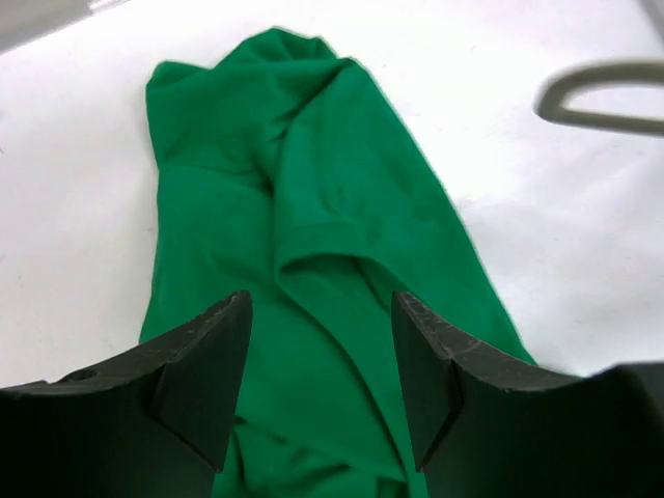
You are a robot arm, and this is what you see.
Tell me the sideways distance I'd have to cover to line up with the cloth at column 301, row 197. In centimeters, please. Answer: 1.3 cm left.
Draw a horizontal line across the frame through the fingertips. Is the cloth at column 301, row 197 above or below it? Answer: Above.
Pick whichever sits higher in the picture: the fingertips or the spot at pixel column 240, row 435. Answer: The fingertips.
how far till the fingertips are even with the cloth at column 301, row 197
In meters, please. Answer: 0.090 m.
